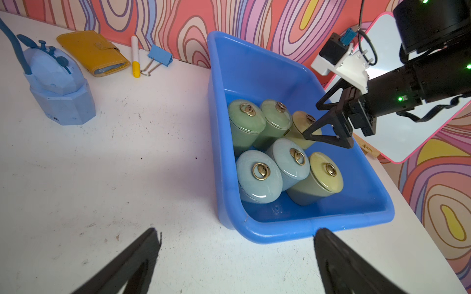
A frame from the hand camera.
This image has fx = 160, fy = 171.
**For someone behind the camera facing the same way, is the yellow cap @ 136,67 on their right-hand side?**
no

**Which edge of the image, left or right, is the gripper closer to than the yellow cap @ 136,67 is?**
right

